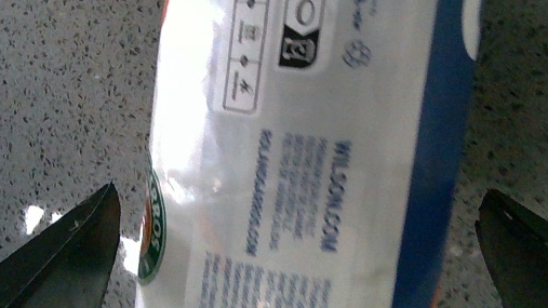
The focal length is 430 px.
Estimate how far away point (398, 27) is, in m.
0.072
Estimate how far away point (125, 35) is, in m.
0.168
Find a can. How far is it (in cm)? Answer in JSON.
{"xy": [318, 45], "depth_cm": 7.2}
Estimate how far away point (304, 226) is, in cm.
7.4
